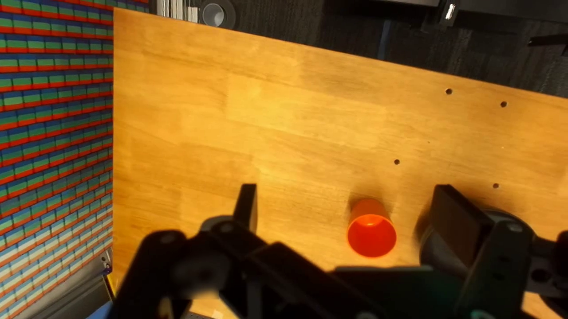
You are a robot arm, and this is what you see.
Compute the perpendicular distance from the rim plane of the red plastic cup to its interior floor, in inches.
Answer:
around 3 in
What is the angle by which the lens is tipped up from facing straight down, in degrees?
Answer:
around 22°
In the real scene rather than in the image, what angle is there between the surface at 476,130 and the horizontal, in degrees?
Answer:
around 0°
